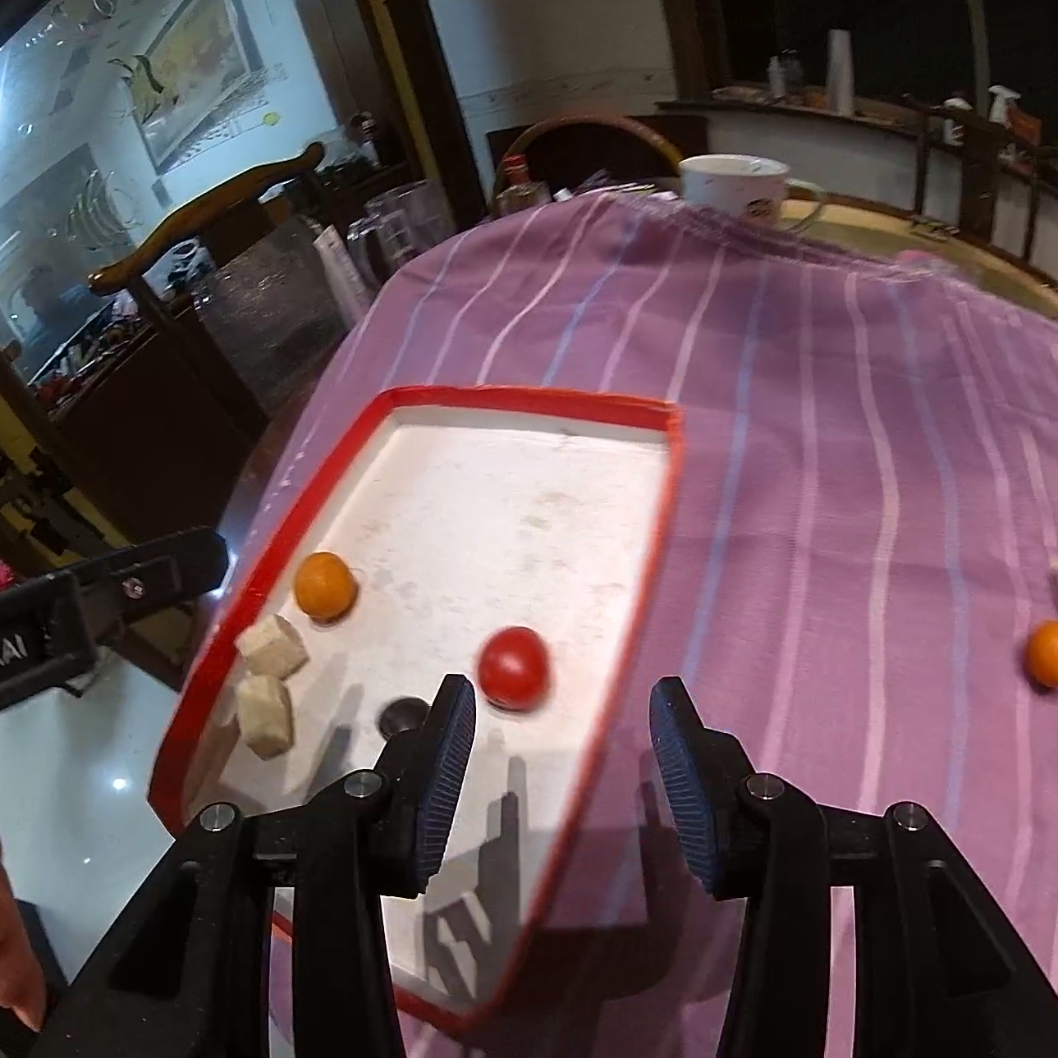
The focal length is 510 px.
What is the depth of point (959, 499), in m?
0.215
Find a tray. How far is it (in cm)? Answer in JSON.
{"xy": [477, 511], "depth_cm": 27.3}
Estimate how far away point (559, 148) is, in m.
1.304
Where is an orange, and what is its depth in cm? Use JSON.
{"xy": [322, 585], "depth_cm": 23.4}
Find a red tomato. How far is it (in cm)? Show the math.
Location: (514, 656)
Edge pixels: (512, 627), (512, 709)
Size in pixels = 709 − 627 = 82 px
True size ≈ 3.3 cm
Distance from the camera = focal length × true size / size in pixels = 510 × 3.3 / 82 = 20.5 cm
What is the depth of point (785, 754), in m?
0.172
